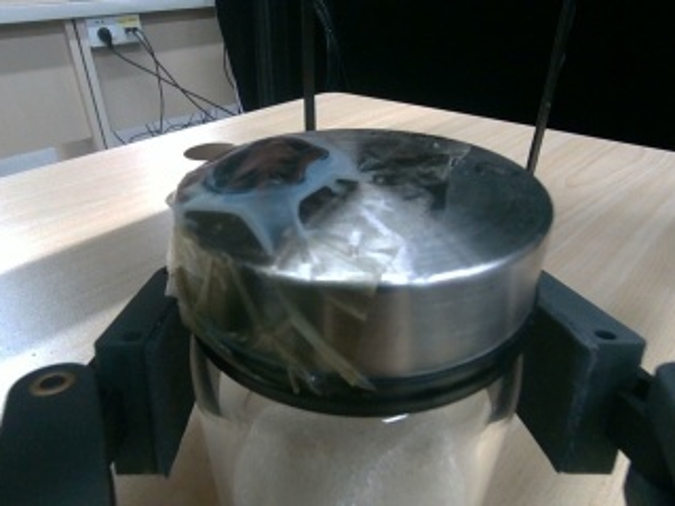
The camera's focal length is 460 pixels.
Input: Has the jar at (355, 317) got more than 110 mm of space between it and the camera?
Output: no
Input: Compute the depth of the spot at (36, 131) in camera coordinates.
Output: 1343 mm
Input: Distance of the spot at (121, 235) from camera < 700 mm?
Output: yes
